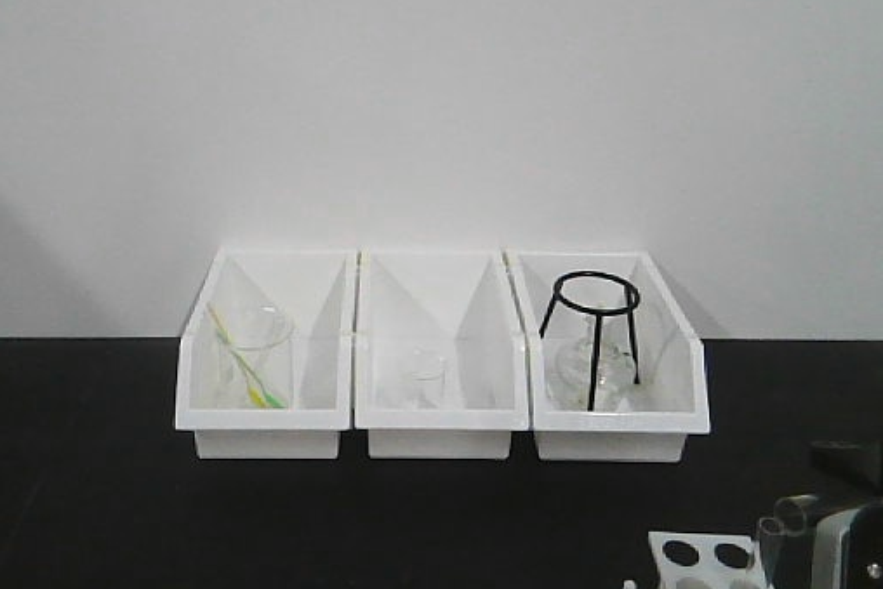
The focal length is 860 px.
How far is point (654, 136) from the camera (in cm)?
88.6
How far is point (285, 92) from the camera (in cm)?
86.7
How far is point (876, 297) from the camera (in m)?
0.956
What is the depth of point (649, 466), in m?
0.789
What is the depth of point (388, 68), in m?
0.858
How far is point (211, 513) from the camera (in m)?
0.739
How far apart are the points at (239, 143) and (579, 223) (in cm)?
37.2
